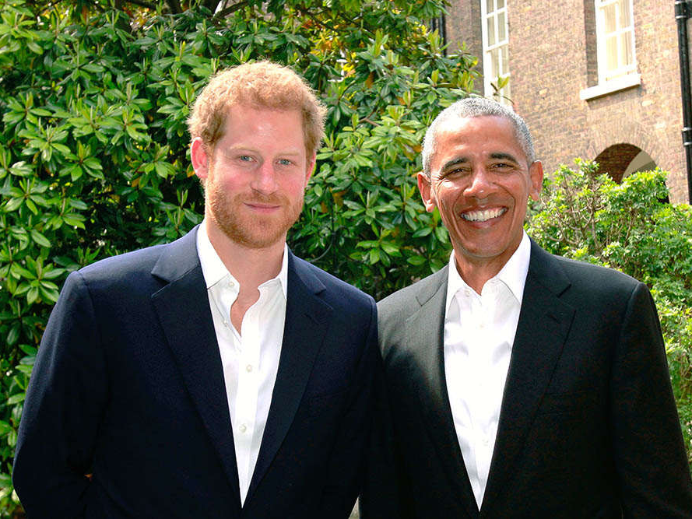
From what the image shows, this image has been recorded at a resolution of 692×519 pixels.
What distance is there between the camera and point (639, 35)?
14185 mm

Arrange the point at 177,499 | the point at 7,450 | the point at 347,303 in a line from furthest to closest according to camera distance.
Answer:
the point at 7,450 > the point at 347,303 > the point at 177,499

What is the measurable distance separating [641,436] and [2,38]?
3.58m

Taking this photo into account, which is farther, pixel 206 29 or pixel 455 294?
pixel 206 29

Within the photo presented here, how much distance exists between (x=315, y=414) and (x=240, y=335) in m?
0.32

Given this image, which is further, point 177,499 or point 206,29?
point 206,29

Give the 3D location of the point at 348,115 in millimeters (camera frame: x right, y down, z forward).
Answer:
(13, -803, 4758)

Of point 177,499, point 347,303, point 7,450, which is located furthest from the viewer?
point 7,450

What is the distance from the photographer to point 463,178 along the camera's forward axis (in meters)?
2.70

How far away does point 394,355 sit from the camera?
2726mm

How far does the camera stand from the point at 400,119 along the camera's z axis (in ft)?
14.8

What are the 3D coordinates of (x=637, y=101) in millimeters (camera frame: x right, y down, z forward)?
(4921, -2664, 14302)

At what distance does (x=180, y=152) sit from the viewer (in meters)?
4.83

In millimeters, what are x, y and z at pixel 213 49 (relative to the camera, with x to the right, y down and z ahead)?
(-751, -1193, 4857)

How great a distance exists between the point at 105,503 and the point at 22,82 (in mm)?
2960

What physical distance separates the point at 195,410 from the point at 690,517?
1408mm

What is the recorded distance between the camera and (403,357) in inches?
105

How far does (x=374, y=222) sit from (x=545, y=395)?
204 cm

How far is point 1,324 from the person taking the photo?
166 inches

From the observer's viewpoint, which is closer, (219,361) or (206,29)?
(219,361)

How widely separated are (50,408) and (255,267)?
0.70 meters

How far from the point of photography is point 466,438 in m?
2.48

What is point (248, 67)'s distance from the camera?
2613mm
